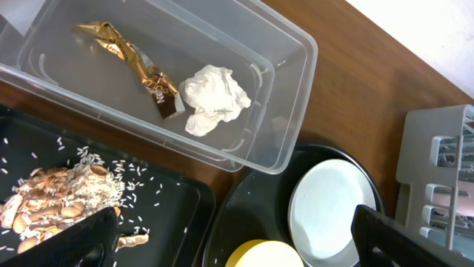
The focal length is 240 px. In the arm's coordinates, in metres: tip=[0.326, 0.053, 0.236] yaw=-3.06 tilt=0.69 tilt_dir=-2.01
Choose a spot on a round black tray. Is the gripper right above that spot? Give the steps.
Round black tray: pixel (252, 217)
Spot straight below the gripper: (166, 180)
Error right in the picture ≈ 0.132 m
Error up in the picture ≈ -0.058 m
Picture right, in the arm's axes = (cos(yaw), sin(yaw)) = (cos(-3.06), sin(-3.06)) = (-0.997, -0.082)
Picture up, in the arm's axes = (-sin(yaw), cos(yaw)) = (0.082, -0.997)
Move = error right × picture right + error up × picture up = 0.132 × (-0.997, -0.082) + (-0.058) × (0.082, -0.997) = (-0.136, 0.047) m
Goal = tip + move = (0.326, 0.053) + (-0.136, 0.047) = (0.190, 0.100) m
Distance to move = √((-0.136)² + 0.047²) = 0.144 m
Lined up (within 0.02 m)? 0.144 ≥ 0.02, so no
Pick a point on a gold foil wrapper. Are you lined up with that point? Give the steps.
Gold foil wrapper: pixel (157, 82)
Spot straight below the gripper: (166, 180)
Error right in the picture ≈ -0.020 m
Error up in the picture ≈ 0.121 m
Picture right, in the arm's axes = (cos(yaw), sin(yaw)) = (cos(-3.06), sin(-3.06)) = (-0.997, -0.082)
Picture up, in the arm's axes = (-sin(yaw), cos(yaw)) = (0.082, -0.997)
Move = error right × picture right + error up × picture up = -0.020 × (-0.997, -0.082) + 0.121 × (0.082, -0.997) = (0.030, -0.119) m
Goal = tip + move = (0.326, 0.053) + (0.030, -0.119) = (0.356, -0.066) m
Distance to move = √(0.030² + (-0.119)²) = 0.123 m
Lined up (within 0.02 m)? 0.123 ≥ 0.02, so no
